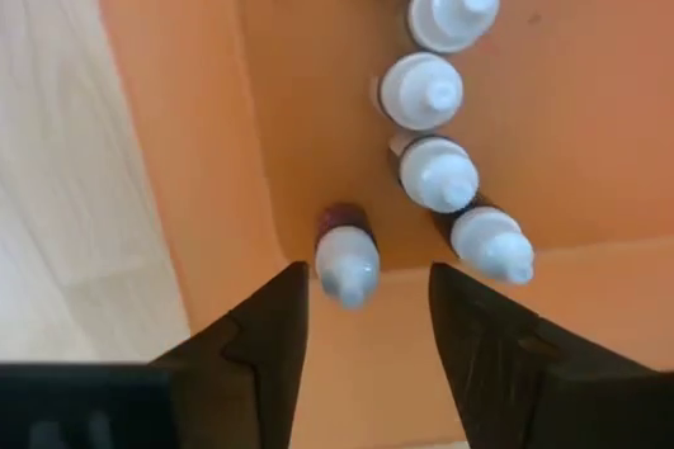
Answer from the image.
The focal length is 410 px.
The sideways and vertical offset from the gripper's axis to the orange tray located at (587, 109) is 3.0 inches to the right and 1.7 inches up.
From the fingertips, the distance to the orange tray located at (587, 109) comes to 3.9 inches.
